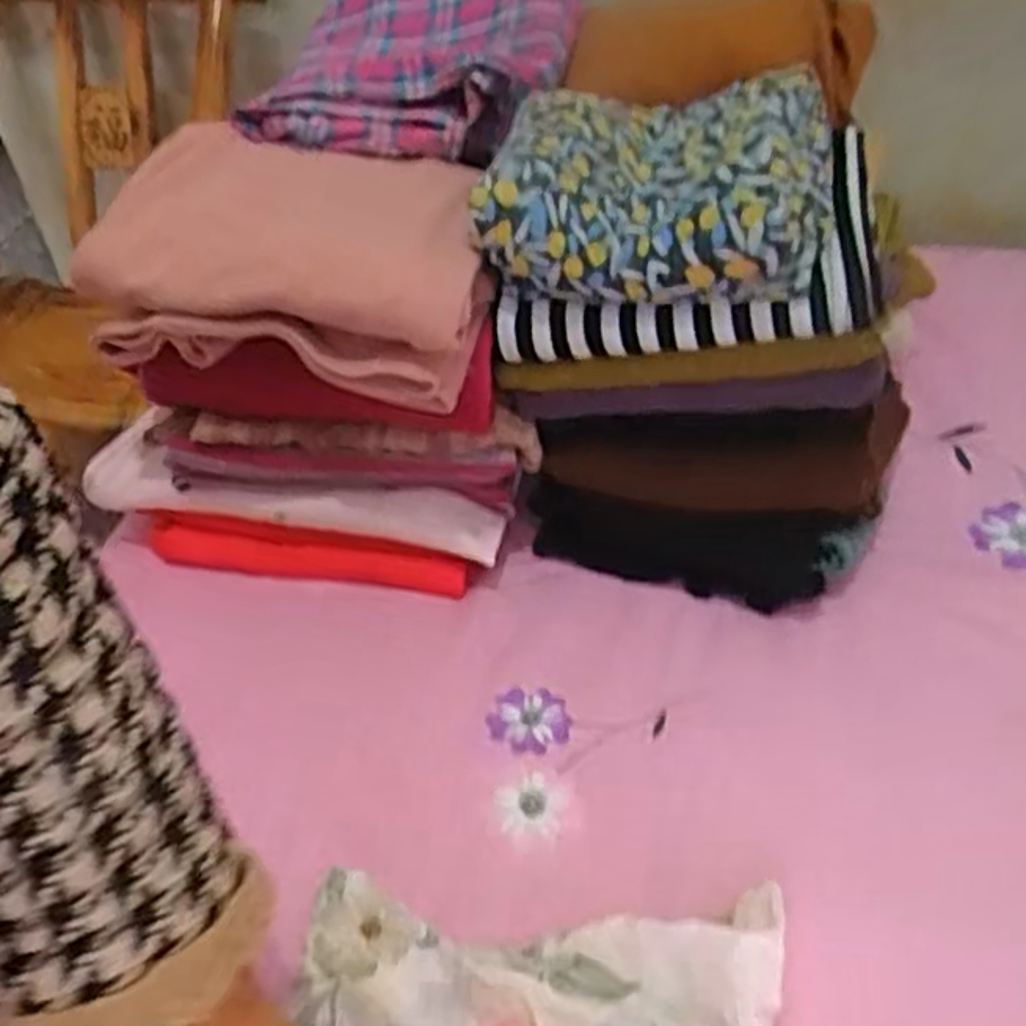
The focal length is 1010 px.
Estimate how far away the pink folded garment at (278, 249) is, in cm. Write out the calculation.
Endpoints: (74, 249), (485, 312)
Physical size ≈ 24.0 cm
Apparent size = √((485 - 74)² + (312 - 249)²) = 416 px
Distance from the camera = focal length · physical size / apparent size = 1010 · 24.0 / 416 = 58.3 cm
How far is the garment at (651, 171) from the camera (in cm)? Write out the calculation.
Endpoints: (469, 208), (832, 178)
Physical size ≈ 19.6 cm
Apparent size = √((832 - 469)² + (208 - 178)²) = 364 px
Distance from the camera = focal length · physical size / apparent size = 1010 · 19.6 / 364 = 54.4 cm
